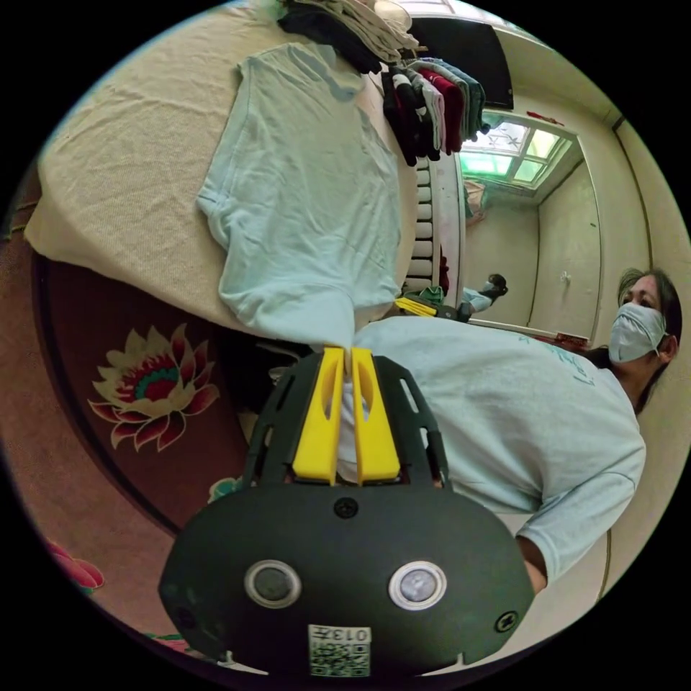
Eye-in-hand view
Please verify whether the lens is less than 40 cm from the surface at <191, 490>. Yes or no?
Yes
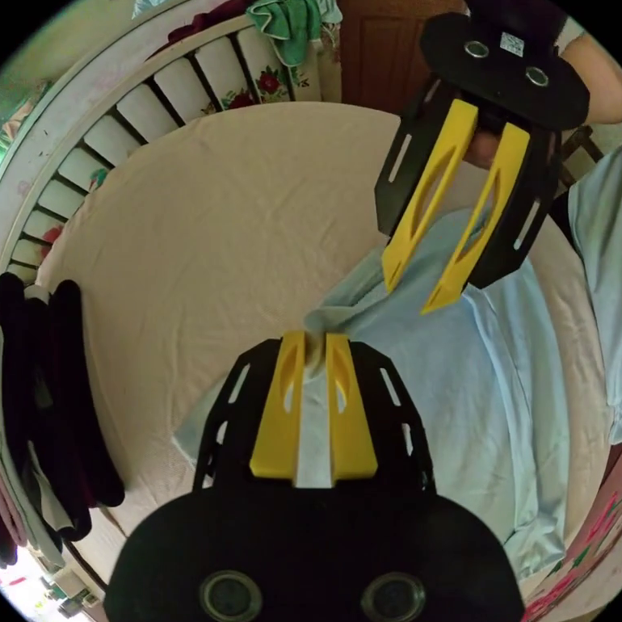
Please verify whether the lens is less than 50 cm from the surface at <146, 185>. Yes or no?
Yes
